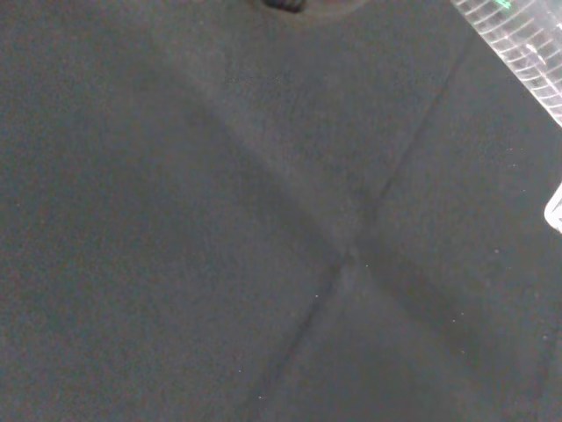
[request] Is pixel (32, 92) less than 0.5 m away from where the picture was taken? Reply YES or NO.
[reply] YES
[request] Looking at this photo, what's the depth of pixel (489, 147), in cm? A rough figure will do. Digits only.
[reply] 41
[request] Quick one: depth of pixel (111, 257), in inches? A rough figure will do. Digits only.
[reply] 9
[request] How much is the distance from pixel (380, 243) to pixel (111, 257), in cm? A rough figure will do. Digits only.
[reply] 17
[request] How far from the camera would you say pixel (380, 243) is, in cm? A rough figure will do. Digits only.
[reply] 34
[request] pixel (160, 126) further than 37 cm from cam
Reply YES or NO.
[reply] NO
